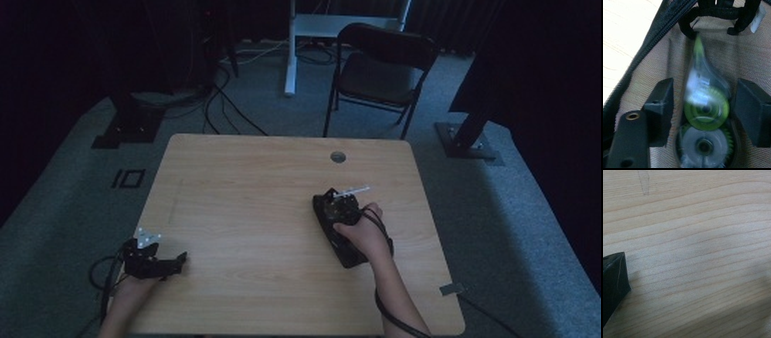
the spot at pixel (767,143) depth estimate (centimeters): 7.4
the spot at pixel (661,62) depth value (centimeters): 15.5
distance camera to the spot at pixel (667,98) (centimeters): 8.0
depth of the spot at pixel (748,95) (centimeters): 8.3
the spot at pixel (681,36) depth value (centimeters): 16.1
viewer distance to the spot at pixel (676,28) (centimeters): 16.4
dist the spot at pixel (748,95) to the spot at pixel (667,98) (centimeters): 4.4
